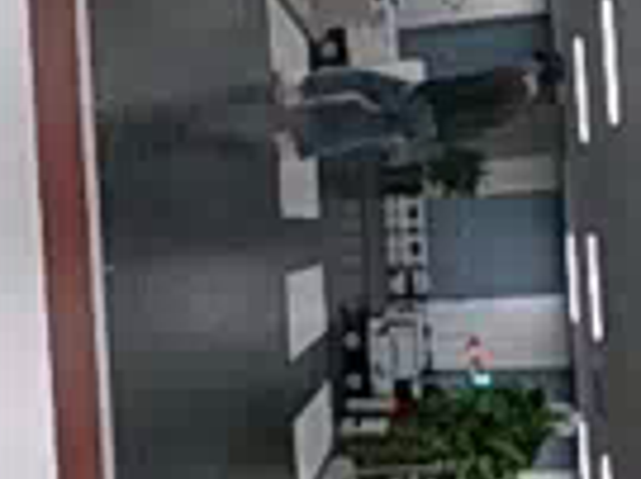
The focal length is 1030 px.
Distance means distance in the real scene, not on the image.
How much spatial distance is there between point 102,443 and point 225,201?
214.7cm

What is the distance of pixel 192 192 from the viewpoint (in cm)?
450.5

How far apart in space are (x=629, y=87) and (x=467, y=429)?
9.798 feet

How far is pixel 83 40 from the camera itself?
3.14 meters

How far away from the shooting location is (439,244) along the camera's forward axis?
9369 mm

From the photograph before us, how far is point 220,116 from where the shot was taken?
203.64 inches

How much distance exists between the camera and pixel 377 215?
9.46m

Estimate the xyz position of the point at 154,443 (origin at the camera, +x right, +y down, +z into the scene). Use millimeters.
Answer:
(-604, 737, 3685)

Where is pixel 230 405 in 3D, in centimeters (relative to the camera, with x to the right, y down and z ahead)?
(-43.9, 78.6, 490.2)

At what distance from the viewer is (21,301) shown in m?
0.54

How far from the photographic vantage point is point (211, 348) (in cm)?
463.7

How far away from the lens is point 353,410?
29.574ft

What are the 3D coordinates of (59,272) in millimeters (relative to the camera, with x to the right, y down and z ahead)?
(-759, 97, 2922)

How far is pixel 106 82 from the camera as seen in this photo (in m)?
3.45
